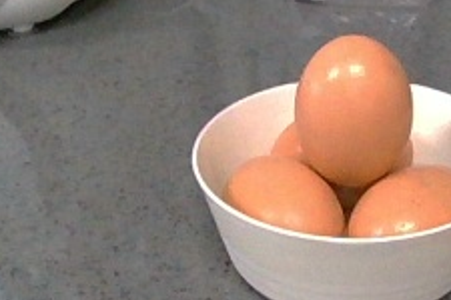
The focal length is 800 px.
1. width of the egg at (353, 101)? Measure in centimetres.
~4.2 centimetres
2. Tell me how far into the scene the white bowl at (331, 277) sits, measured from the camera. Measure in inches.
~10.3 inches
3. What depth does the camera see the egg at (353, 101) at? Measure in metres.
~0.279 metres
